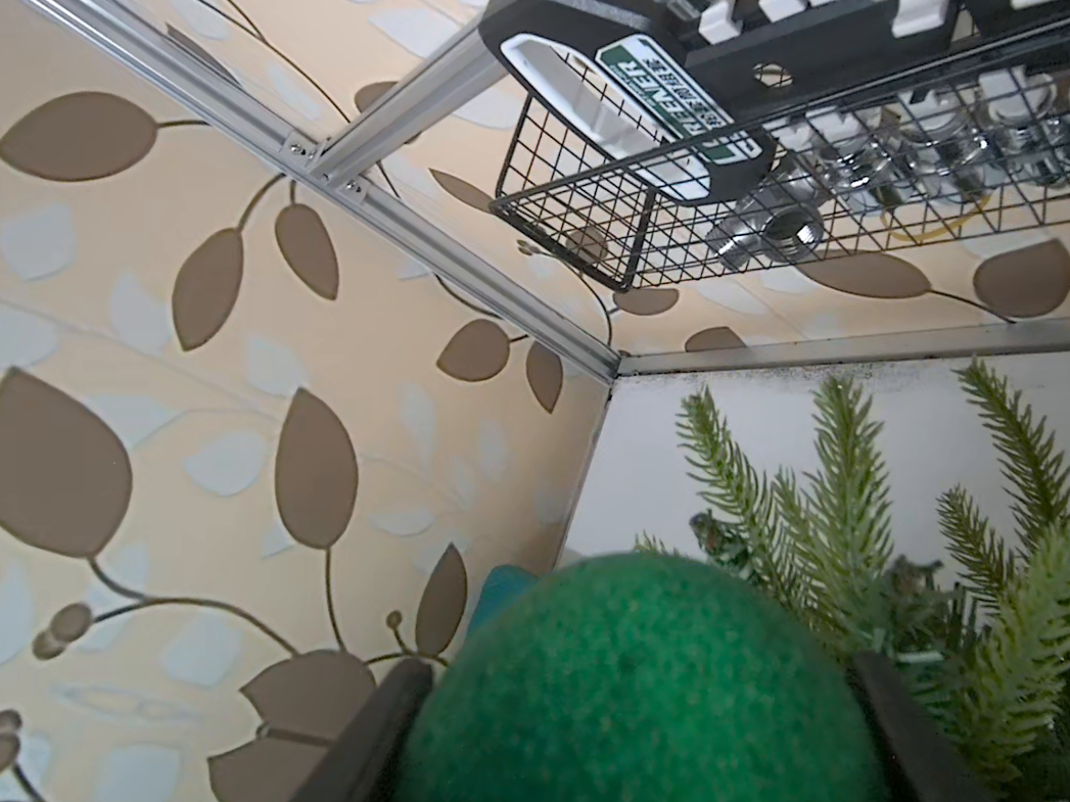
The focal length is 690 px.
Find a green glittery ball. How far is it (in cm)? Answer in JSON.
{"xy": [638, 777], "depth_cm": 6.9}
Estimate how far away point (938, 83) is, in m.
0.199
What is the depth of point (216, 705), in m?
0.632
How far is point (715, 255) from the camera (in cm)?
30.0
